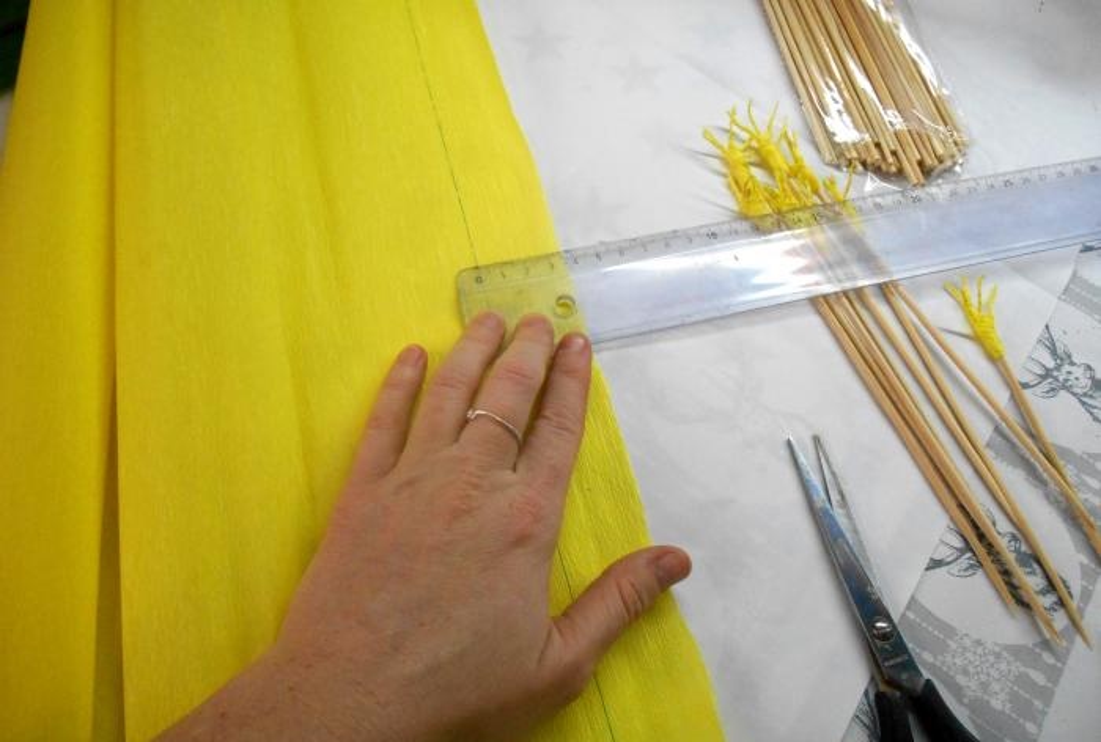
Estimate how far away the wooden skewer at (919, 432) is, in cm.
34.4
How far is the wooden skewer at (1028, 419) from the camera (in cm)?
34.7
